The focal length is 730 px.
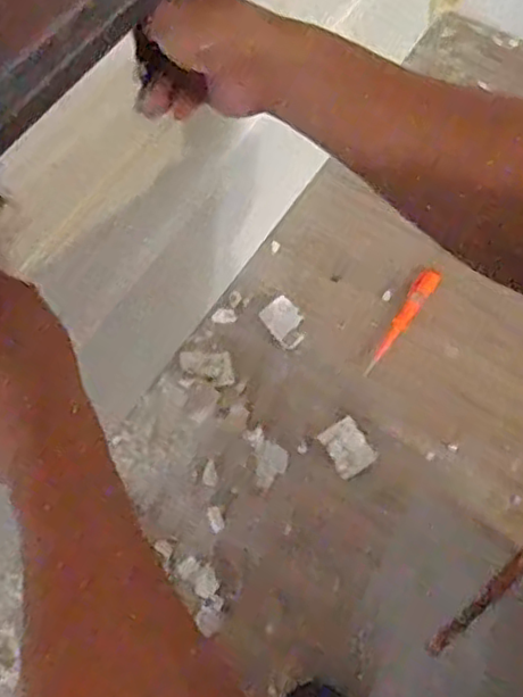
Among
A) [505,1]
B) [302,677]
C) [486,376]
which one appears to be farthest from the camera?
[505,1]

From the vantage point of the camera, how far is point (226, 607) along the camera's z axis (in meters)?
0.664

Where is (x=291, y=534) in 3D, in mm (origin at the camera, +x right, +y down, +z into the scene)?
(27, 164, 692)

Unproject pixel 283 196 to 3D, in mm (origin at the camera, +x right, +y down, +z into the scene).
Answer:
(24, -165, 774)

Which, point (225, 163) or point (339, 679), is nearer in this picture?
point (339, 679)

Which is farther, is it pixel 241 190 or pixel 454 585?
pixel 241 190

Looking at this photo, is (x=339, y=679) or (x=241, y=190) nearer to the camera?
(x=339, y=679)

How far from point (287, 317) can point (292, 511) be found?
18.6 centimetres

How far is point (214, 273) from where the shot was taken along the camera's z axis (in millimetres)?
769

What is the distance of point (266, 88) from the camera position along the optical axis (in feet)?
1.391

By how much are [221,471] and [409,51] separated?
0.577 m

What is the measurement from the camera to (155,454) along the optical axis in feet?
2.343

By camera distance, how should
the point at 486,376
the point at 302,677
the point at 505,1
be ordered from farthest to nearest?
the point at 505,1, the point at 486,376, the point at 302,677

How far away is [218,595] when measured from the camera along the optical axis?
2.188 ft

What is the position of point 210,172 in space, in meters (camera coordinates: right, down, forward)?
(-0.052, -0.182, 0.738)

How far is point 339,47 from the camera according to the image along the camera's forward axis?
16.21 inches

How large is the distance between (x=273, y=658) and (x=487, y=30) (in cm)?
73.7

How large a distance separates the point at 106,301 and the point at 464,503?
1.287 feet

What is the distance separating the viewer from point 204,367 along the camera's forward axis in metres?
0.733

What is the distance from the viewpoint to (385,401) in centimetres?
73.8

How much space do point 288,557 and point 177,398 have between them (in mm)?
178

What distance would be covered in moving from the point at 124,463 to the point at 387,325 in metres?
0.290

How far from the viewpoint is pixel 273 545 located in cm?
68.8
